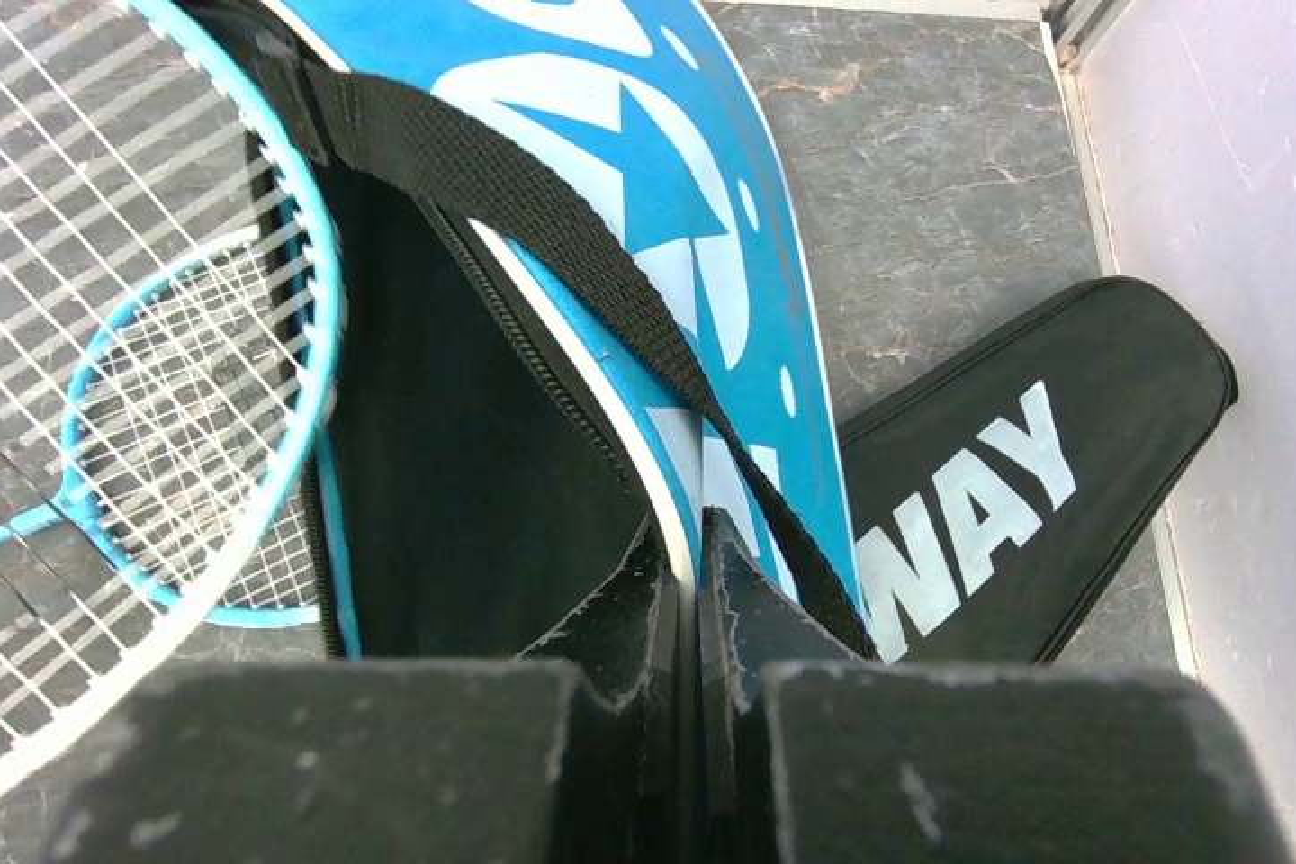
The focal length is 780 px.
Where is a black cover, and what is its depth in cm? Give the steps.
Position in the image: (1104, 360)
Edges: (962, 355), (1103, 586)
Size in pixels = sqrt((1103 - 962)^2 + (586 - 355)^2) = 271 px
Real size ≈ 12.2 cm
Depth = focal length * real size / size in pixels = 780 * 12.2 / 271 = 35.1 cm
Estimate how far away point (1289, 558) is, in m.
0.372
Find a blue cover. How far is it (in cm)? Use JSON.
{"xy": [605, 80], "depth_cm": 17.2}
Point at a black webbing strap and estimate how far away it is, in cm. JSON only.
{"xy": [398, 134], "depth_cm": 12.6}
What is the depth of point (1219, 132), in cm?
40.8
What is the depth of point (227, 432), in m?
0.356
